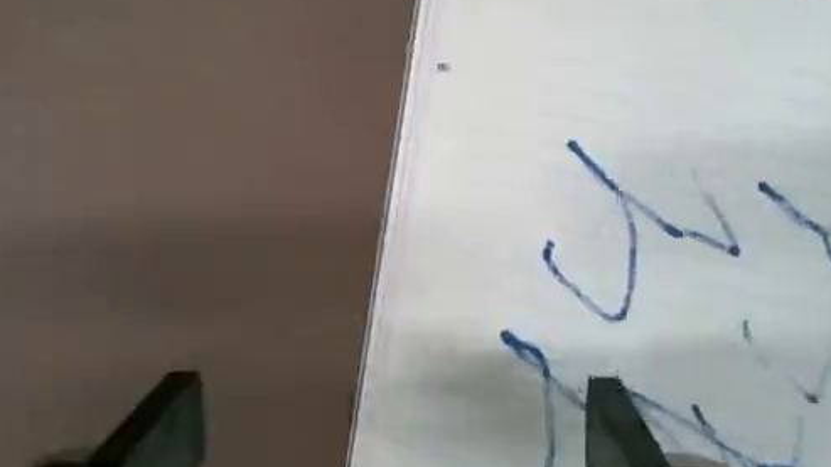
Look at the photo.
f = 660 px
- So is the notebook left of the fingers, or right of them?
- right
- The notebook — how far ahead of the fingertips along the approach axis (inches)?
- 1.6 in
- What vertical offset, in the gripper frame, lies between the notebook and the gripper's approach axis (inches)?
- up by 1.7 in
